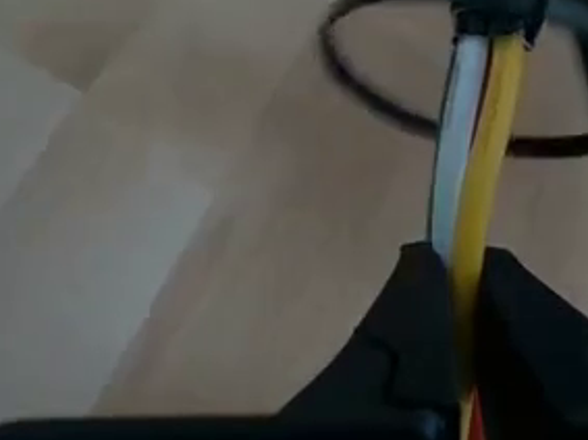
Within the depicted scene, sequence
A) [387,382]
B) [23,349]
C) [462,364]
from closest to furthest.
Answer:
[387,382]
[462,364]
[23,349]

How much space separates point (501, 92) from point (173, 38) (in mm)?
128

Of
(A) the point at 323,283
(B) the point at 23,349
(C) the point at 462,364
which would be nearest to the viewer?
(C) the point at 462,364

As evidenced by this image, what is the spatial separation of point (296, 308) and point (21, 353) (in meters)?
0.069

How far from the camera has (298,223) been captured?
20.1cm

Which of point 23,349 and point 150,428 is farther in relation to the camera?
point 23,349

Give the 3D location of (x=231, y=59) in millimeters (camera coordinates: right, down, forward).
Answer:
(-18, -48, 202)

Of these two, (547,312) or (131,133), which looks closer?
(547,312)

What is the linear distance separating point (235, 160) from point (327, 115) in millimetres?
31

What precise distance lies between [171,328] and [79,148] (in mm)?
55

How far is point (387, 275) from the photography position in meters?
0.202

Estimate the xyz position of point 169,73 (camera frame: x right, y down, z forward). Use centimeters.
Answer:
(-3.5, -4.3, 19.9)

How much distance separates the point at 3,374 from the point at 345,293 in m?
0.088

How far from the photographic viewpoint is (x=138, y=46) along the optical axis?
0.643ft

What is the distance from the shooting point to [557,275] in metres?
0.210

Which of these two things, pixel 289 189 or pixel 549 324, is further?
pixel 289 189

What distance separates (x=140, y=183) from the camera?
7.61 inches

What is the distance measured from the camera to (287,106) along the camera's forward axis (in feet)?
0.672

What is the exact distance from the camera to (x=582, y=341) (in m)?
0.069

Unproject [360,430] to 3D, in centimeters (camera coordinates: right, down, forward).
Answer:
(0.4, 1.1, 3.6)

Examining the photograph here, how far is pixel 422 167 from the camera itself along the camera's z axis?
0.686ft

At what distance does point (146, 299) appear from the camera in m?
0.185
